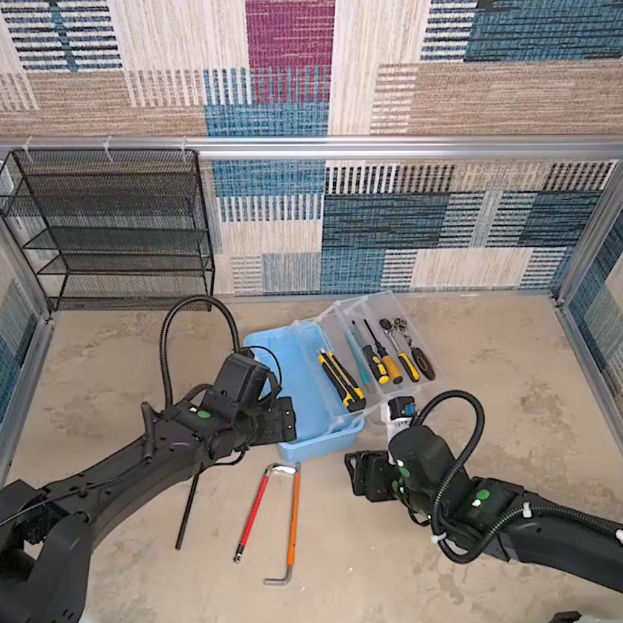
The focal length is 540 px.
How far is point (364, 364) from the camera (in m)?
0.956
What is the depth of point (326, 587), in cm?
83.9
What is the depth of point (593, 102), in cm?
93.6
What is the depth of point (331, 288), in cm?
126.4
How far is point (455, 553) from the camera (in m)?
0.622
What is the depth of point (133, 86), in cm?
89.2
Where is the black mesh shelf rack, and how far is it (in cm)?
(100, 230), 112.5 cm
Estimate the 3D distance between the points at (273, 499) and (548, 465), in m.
0.492
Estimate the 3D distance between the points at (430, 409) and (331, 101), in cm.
54.9
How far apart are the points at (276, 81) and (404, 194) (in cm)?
34.1
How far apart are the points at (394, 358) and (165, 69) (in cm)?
61.4
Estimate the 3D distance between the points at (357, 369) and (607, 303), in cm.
55.4
